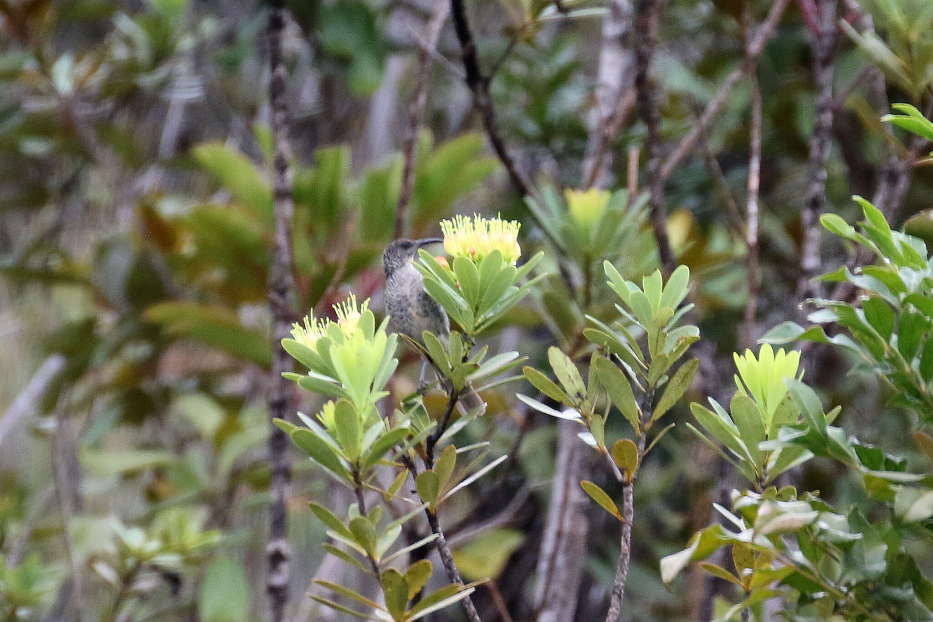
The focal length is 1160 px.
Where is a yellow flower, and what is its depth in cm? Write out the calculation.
Position in the image: (481, 238)
Endpoints: (440, 229), (518, 242)
Apparent span = sqrt((518 - 440)**2 + (242 - 229)**2) = 79 px
Real span ~ 5.2 cm
Distance from the camera = focal length * real span / apparent span = 1160 * 5.2 / 79 = 76.4 cm
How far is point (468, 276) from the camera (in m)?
0.735
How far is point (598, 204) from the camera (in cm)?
102.3
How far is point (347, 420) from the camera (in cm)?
70.1
